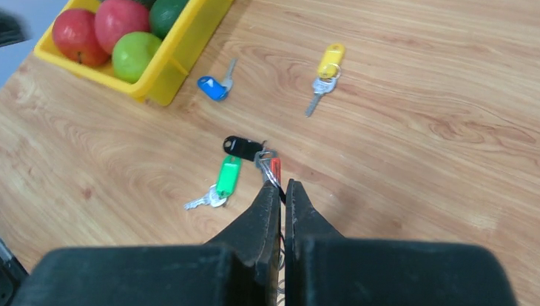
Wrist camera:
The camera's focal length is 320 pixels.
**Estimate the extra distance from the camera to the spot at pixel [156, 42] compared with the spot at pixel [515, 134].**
13.1cm

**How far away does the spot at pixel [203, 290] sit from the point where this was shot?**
3.2cm

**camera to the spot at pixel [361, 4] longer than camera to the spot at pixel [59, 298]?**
yes

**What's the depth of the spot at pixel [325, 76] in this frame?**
34.7cm

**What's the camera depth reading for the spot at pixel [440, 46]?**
31.6cm

